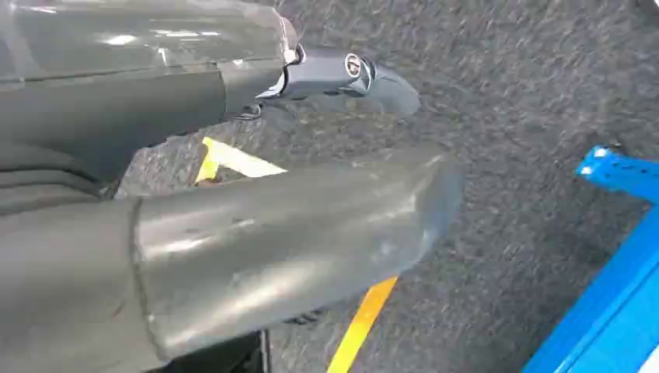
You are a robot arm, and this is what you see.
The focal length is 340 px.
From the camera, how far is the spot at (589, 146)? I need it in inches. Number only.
22

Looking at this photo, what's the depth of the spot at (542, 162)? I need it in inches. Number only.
23

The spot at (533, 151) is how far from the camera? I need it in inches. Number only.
23

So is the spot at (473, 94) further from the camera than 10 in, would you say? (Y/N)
Y

